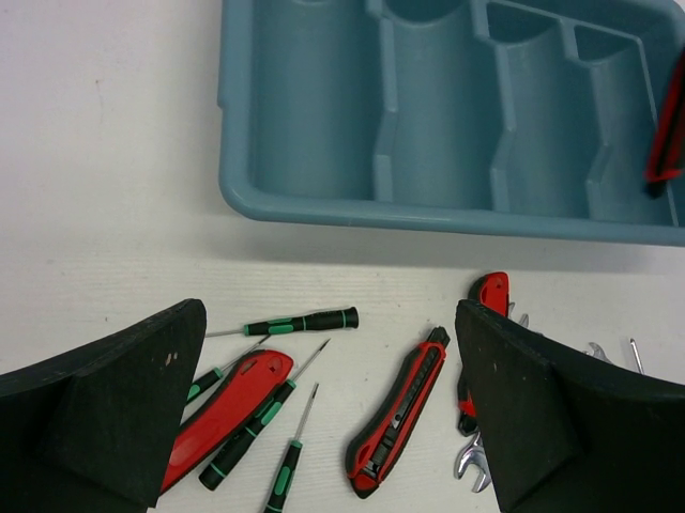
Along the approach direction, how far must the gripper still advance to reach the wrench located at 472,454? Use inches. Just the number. 1.0
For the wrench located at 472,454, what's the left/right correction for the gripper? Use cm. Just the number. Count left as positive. -12.5
